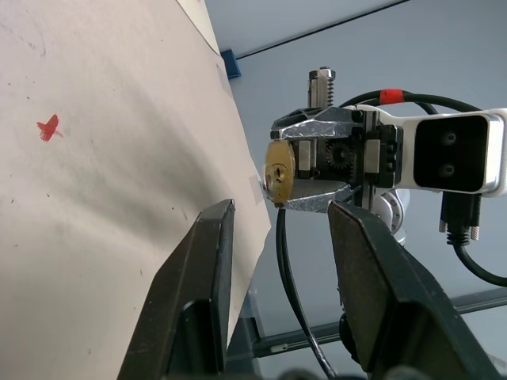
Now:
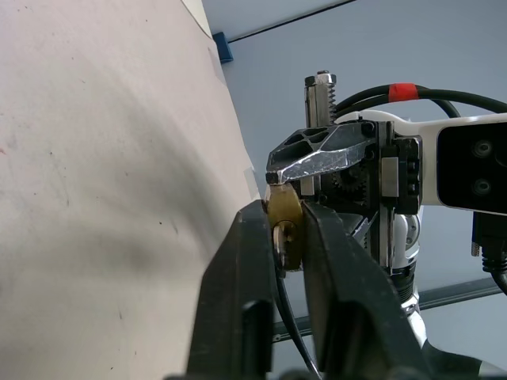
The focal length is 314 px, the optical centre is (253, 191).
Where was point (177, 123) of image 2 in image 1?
[188, 128]
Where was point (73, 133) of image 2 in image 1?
[107, 128]
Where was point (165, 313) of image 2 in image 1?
hidden
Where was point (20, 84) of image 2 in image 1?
[72, 89]
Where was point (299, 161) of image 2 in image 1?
moved
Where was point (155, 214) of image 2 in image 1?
[169, 200]
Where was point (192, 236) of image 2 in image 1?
hidden
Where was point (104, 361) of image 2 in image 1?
[129, 302]
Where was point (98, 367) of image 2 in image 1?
[125, 305]
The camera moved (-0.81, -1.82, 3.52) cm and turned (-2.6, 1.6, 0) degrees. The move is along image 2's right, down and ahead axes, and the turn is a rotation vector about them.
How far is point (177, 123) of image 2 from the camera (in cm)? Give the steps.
In image 1: (188, 128)
Lens distortion: small
Corrected for the turn = (188, 128) rotated by (2.6, -1.6, 0) degrees = (178, 113)
Parallax in y = 113 - 123 = -10 px
Pixels from centre = 113 - 191 = -78 px
Depth = (focal length × move down - pixels from centre × move ahead) / parallax = (314 × (-1.82) - (-78) × 3.52) / (-10) = (-571.48 - (-274.56)) / (-10) = -296.92 / (-10) = 29.7 cm
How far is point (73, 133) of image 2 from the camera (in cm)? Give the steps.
In image 1: (107, 128)
Lens distortion: small
Corrected for the turn = (107, 128) rotated by (2.6, -1.6, 0) degrees = (95, 112)
Parallax in x = 95 - 73 = 22 px
Pixels from centre = 95 - 253 = -158 px
Depth = (focal length × move right - pixels from centre × move ahead) / parallax = (314 × (-0.81) - (-158) × 3.52) / 22 = (-254.34 - (-556.16)) / 22 = 301.82 / 22 = 13.7 cm
